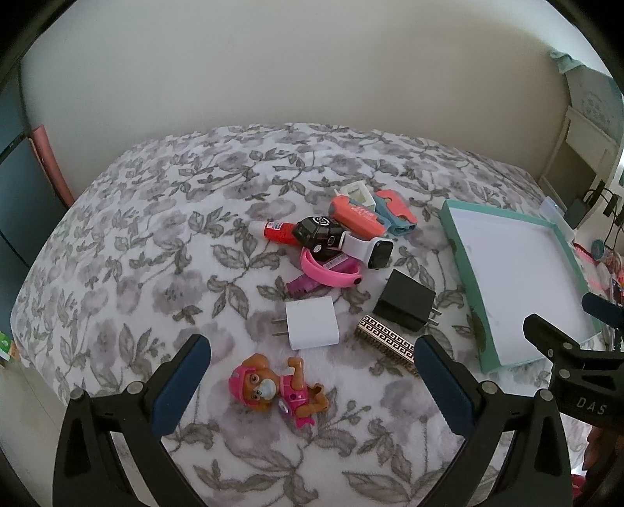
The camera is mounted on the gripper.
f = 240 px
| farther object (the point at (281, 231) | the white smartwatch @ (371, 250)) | the point at (281, 231) |
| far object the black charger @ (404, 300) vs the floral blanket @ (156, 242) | the floral blanket |
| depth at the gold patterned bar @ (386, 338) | 19.4 cm |
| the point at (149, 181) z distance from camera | 40.3 cm |
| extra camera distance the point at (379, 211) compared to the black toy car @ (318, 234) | 6.2 cm |
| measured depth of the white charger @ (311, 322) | 19.9 cm |
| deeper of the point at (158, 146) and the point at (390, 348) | the point at (158, 146) |
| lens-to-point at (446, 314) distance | 22.5 cm |
